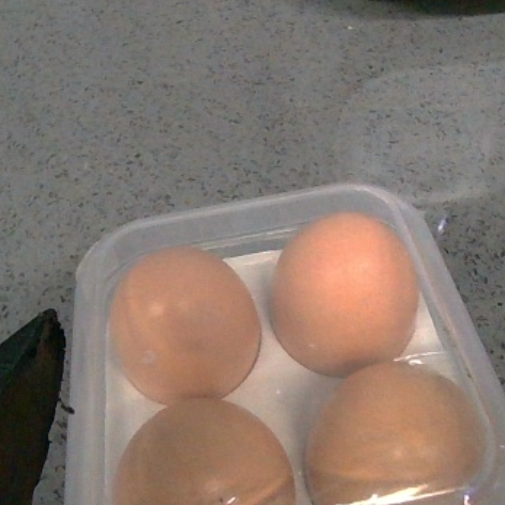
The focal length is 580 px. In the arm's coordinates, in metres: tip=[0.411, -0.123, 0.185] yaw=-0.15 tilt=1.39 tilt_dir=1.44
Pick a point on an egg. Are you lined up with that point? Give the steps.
Egg: pixel (344, 280)
Where the gripper would land, going straight down: (299, 454)
Gap right in the image ~ 0.015 m
Gap up in the image ~ 0.038 m
Image right, in the arm's axes = (cos(yaw), sin(yaw)) = (cos(-0.15), sin(-0.15)) = (0.989, -0.149)
Image up, in the arm's axes = (-sin(yaw), cos(yaw)) = (0.149, 0.989)
Move = gap right * image right + gap up * image up = 0.015 * (0.989, -0.149) + 0.038 * (0.149, 0.989) = (0.020, 0.035) m
New position = tip + move = (0.411, -0.123) + (0.020, 0.035) = (0.431, -0.088) m
Length of the move = sqrt(0.020**2 + 0.035**2) = 0.040 m
Lined up (within 0.02 m)? 0.040 >= 0.02, so no
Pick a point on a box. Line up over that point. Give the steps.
Box: pixel (214, 226)
Where the gripper would land, going straight down: (299, 454)
Gap right in the image ~ -0.019 m
Gap up in the image ~ 0.054 m
Image right, in the arm's axes = (cos(yaw), sin(yaw)) = (cos(-0.15), sin(-0.15)) = (0.989, -0.149)
Image up, in the arm's axes = (-sin(yaw), cos(yaw)) = (0.149, 0.989)
Move = gap right * image right + gap up * image up = -0.019 * (0.989, -0.149) + 0.054 * (0.149, 0.989) = (-0.011, 0.056) m
New position = tip + move = (0.411, -0.123) + (-0.011, 0.056) = (0.400, -0.067) m
Length of the move = sqrt((-0.011)**2 + 0.056**2) = 0.057 m
Lined up to begin with (within 0.02 m)? 0.057 >= 0.02, so no
